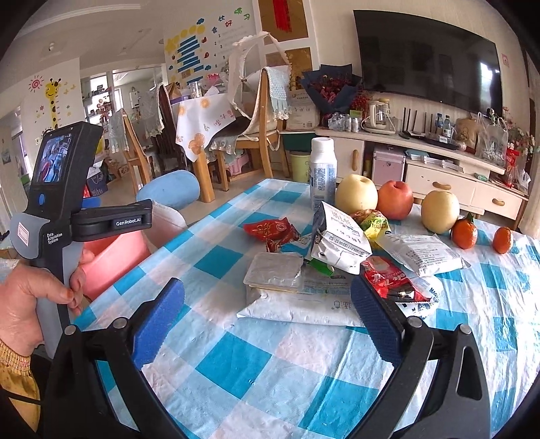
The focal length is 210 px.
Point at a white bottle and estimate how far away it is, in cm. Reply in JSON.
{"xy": [323, 169], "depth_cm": 34.2}
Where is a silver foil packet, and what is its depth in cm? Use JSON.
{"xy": [275, 272], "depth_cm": 21.9}
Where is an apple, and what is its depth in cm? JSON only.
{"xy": [395, 199], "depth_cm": 30.7}
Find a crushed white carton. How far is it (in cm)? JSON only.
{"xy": [341, 240], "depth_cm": 18.2}
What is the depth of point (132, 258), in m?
0.304
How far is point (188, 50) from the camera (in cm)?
168.7
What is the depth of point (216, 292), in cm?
24.3
